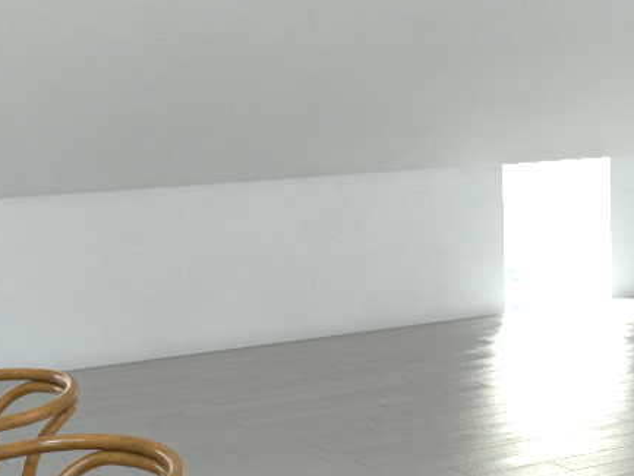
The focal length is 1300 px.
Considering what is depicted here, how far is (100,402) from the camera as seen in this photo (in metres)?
5.91

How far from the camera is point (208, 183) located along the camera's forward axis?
6939 mm

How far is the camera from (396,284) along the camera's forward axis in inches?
300

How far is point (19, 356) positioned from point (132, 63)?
1.70 m

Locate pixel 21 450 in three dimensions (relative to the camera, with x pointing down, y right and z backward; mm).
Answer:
(422, -586, -2545)

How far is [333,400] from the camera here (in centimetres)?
589

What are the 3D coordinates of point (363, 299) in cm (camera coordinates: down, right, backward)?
(35, 26, -752)

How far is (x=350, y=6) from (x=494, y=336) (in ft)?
7.44

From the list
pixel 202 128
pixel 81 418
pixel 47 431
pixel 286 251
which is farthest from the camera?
pixel 286 251

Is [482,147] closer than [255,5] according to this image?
No

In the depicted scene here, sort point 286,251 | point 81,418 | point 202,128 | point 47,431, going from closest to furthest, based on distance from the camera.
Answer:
1. point 47,431
2. point 81,418
3. point 202,128
4. point 286,251

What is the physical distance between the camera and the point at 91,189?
6.57 m

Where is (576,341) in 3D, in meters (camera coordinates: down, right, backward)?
(0.55, 1.37, -7.13)

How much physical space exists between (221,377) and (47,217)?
3.91 ft

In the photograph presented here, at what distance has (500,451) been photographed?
5.05m

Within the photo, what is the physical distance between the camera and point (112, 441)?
99.8 inches

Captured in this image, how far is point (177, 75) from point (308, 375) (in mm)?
1609

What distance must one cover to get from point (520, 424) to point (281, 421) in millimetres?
979

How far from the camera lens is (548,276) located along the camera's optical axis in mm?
21550

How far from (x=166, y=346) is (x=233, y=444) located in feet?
5.88

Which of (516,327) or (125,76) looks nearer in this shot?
(125,76)

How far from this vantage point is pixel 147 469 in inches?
97.6

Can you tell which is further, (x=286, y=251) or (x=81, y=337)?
(x=286, y=251)
